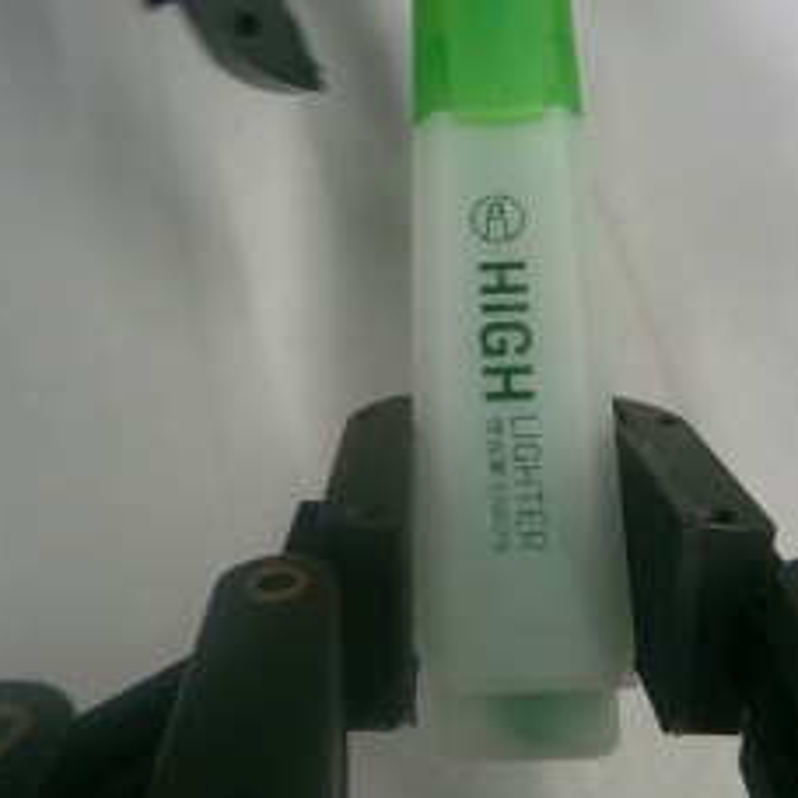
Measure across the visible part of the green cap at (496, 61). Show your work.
Actual span ≈ 1.9 cm
Endpoints: (414, 61), (575, 61)
Apparent span = 575 - 414 = 161 px
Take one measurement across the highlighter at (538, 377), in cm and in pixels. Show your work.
Actual span ≈ 2.2 cm
Endpoints: (415, 383), (607, 375)
Apparent span = sqrt((607 - 415)^2 + (383 - 375)^2) = 192 px
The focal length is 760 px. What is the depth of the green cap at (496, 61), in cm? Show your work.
Distance = focal length * actual span / apparent span = 760 * 1.9 / 161 = 9.0 cm
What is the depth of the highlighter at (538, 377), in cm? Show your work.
Distance = focal length * actual span / apparent span = 760 * 2.2 / 192 = 8.7 cm
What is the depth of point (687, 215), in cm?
17.3
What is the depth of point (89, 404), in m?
0.146
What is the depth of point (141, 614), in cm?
13.4
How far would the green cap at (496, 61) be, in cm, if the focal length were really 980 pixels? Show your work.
Distance = focal length * actual span / apparent span = 980 * 1.9 / 161 = 11.6 cm
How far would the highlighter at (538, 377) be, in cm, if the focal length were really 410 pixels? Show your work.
Distance = focal length * actual span / apparent span = 410 * 2.2 / 192 = 4.7 cm
